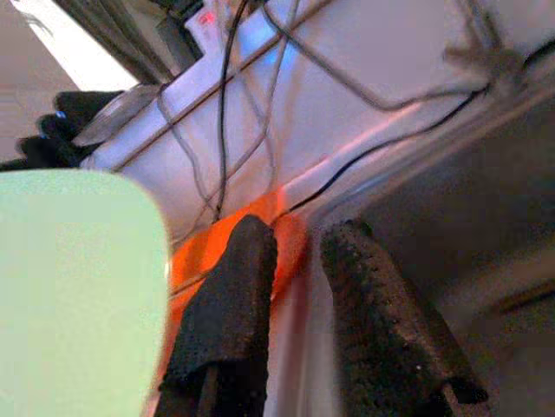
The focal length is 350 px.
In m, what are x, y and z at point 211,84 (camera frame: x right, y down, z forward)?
(-0.087, -0.158, 0.450)

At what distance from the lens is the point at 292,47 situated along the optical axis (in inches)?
16.86

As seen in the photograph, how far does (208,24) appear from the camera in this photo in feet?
1.59

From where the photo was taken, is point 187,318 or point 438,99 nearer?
point 187,318

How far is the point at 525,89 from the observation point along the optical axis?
35.6 centimetres

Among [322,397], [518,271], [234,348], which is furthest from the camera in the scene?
[518,271]

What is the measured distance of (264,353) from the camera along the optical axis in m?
0.06

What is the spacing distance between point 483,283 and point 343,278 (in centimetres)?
36.3

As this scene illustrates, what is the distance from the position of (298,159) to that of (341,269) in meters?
0.41

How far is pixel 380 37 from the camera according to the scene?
41.8 cm

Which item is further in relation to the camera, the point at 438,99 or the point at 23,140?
the point at 23,140

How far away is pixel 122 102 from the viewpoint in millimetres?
441

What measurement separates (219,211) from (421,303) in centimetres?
44.5

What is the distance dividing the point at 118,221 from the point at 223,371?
0.15m

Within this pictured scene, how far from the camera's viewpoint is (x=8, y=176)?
0.21 m

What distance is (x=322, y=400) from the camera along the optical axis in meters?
0.18

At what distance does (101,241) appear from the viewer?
0.18 meters

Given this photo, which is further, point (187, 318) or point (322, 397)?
point (322, 397)

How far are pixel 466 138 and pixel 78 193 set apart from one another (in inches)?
14.11

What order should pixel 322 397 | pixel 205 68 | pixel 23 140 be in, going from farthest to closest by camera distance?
1. pixel 23 140
2. pixel 205 68
3. pixel 322 397

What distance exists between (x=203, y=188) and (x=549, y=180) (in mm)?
428

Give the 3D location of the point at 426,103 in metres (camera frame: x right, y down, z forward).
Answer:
(0.184, -0.127, 0.427)

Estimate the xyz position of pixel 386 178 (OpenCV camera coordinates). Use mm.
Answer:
(123, -31, 392)
